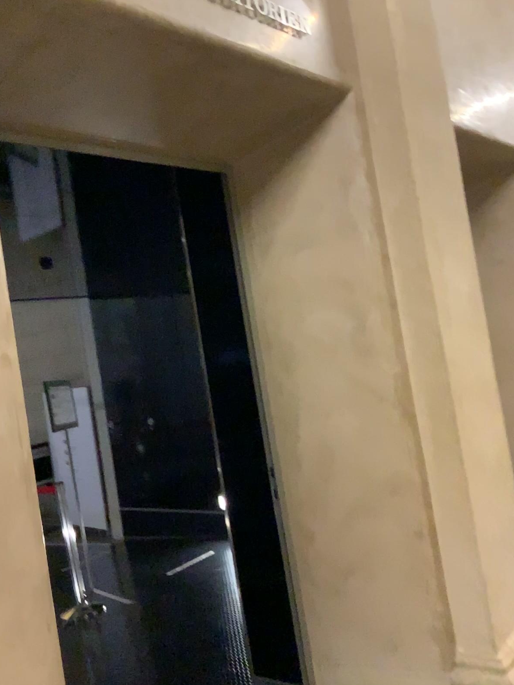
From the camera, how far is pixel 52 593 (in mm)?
1604

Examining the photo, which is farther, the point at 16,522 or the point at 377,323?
the point at 377,323

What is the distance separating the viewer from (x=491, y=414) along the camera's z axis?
128 inches

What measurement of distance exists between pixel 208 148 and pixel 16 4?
125 cm

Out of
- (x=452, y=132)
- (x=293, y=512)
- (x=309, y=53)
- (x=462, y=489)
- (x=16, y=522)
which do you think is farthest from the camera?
(x=452, y=132)

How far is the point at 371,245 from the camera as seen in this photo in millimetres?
3020

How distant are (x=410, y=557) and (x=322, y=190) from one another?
1645 millimetres

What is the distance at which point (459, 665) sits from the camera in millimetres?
3007

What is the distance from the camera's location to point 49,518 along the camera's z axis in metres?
1.63

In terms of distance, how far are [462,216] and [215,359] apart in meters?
1.37

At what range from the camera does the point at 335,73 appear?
2889 millimetres

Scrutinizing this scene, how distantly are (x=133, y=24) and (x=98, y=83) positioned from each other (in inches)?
10.2

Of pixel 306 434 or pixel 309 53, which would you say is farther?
pixel 306 434

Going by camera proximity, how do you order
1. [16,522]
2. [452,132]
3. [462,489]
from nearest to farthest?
[16,522]
[462,489]
[452,132]

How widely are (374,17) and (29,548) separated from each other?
2.62 m

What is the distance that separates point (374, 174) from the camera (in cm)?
303

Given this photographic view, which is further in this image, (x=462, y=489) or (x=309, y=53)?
(x=462, y=489)

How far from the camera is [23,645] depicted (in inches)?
59.4

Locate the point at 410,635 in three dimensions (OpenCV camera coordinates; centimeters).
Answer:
(66, 126, 304)

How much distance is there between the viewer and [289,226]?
3149mm

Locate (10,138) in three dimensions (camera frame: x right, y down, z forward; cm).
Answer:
(-85, -71, 234)

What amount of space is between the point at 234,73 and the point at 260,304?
1.11 metres

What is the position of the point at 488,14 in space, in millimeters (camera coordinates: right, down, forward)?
(1518, -2151, 4491)
